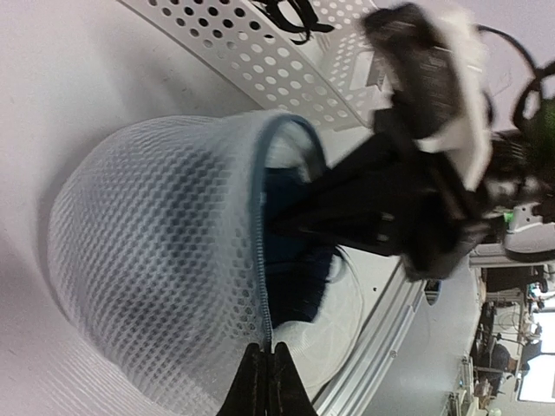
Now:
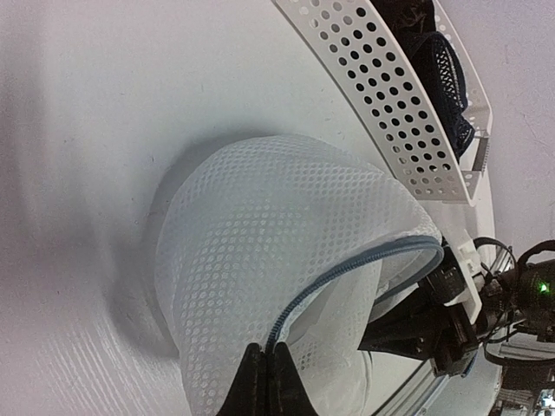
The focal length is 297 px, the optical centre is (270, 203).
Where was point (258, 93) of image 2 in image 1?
[74, 82]
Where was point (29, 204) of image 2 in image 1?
out of view
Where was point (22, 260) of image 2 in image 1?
out of view
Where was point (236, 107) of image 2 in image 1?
[51, 106]
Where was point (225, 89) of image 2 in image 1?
[36, 93]
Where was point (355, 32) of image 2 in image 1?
out of view
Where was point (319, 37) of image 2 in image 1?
out of view
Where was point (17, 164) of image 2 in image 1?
out of view
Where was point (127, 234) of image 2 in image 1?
out of view
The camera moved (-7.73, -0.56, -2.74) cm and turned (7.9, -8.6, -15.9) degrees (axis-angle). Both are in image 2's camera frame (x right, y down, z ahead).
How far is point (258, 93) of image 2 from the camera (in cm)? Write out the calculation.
Same point in image 1: (74, 82)
Lens distortion: too large to triangulate
Depth by eye ≈ 22.2 cm
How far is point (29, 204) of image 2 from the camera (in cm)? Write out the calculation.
Same point in image 1: out of view, so can't triangulate
Depth by eye ≈ 13.3 cm
